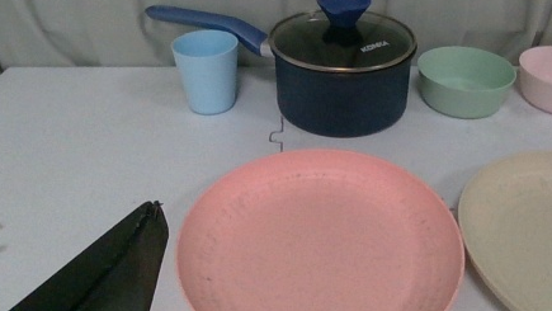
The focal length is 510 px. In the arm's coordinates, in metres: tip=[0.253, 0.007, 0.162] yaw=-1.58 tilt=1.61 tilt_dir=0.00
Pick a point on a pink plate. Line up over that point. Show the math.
Pink plate: at (319, 257)
Spot straight below the gripper: below the image
Error right in the image: about -0.001 m
Error up in the image: about 0.233 m
Image right, in the arm's axes = (cos(yaw), sin(yaw)) = (cos(-1.58), sin(-1.58)) = (-0.009, -1.000)
Image up, in the arm's axes = (-sin(yaw), cos(yaw)) = (1.000, -0.009)
Move = error right * image right + error up * image up = -0.001 * (-0.009, -1.000) + 0.233 * (1.000, -0.009) = (0.233, -0.001) m
New position = tip + move = (0.253, 0.007) + (0.233, -0.001) = (0.486, 0.006) m
Distance to move = sqrt(0.233^2 + (-0.001)^2) = 0.233 m
Lined up before the move (within 0.02 m)? 0.233 >= 0.02, so no
